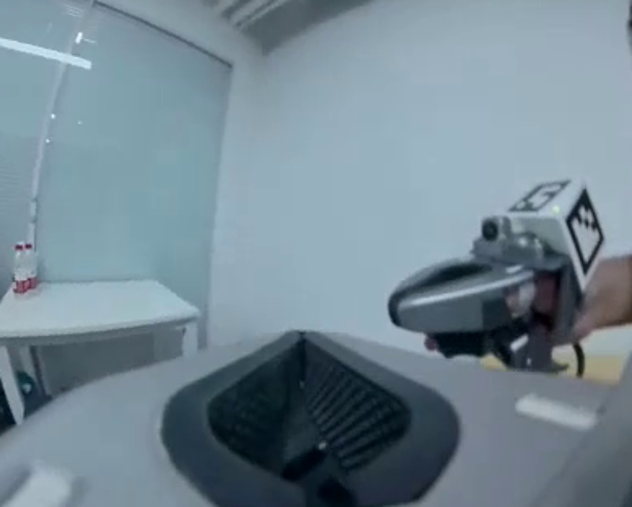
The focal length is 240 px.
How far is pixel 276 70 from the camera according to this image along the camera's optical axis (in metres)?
1.476

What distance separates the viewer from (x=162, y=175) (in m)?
1.199

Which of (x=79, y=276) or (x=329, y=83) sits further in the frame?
(x=329, y=83)

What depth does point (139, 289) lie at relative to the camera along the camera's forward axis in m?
1.060

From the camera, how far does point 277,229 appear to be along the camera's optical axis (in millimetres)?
1523

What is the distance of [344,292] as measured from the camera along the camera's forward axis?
1.282 meters

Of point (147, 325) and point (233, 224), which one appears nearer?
point (147, 325)

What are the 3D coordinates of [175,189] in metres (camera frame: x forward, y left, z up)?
(1.282, 0.838, 0.364)

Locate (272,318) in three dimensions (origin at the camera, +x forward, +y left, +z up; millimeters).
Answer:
(1557, 269, -422)

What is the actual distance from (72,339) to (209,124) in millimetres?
1405

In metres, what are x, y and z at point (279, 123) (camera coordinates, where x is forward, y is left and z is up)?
(1.485, 0.234, 0.873)

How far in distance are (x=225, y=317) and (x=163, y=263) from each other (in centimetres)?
63.6

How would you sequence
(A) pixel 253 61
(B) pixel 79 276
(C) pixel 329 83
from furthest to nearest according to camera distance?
(A) pixel 253 61
(C) pixel 329 83
(B) pixel 79 276

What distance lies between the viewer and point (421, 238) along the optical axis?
3.486 feet

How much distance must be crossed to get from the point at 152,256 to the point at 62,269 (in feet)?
1.614

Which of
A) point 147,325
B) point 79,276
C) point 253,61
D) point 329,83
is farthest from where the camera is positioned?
point 253,61

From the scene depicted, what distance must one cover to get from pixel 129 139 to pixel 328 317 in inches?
57.44

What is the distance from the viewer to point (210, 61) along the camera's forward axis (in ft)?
4.117

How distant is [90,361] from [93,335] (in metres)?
0.696

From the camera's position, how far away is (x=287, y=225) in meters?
1.480

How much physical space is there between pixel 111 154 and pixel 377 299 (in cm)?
154.6

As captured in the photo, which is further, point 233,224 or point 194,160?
point 233,224

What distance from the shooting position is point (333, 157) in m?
1.280
